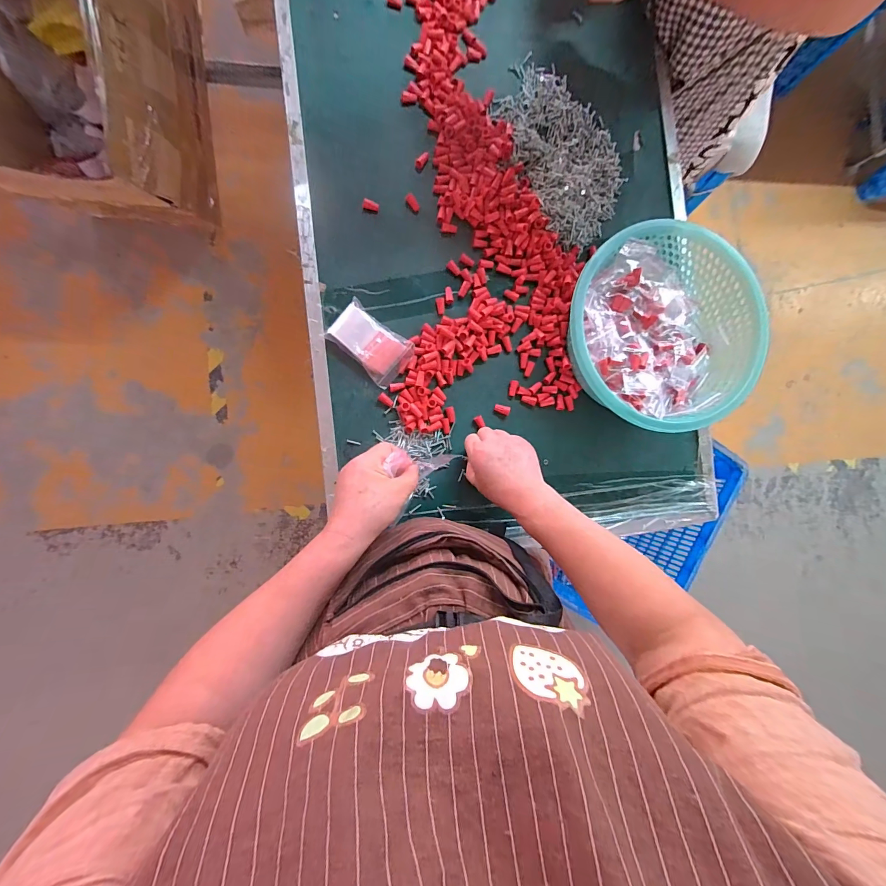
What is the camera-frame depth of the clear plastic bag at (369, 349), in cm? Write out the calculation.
Opposite edges: (339, 315), (402, 370)
Actual span parallel to the image plane ~ 11.8 cm
Apparent span = sqrt((402 - 339)**2 + (370 - 315)**2) = 84 px
Focal length ~ 380 px
Distance from the camera = focal length * actual span / apparent span = 380 * 11.8 / 84 = 53.4 cm
